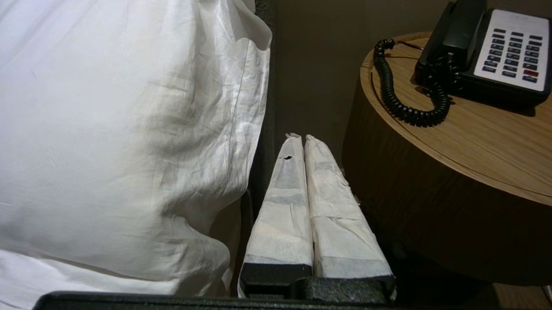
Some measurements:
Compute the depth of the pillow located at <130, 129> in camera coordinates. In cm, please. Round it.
About 22 centimeters
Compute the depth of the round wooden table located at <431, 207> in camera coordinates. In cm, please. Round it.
About 32 centimeters
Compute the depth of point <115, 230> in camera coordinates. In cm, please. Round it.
About 20 centimeters
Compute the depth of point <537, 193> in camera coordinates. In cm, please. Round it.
About 26 centimeters
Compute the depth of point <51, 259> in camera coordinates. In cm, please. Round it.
About 21 centimeters
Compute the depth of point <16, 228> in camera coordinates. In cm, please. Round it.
About 20 centimeters
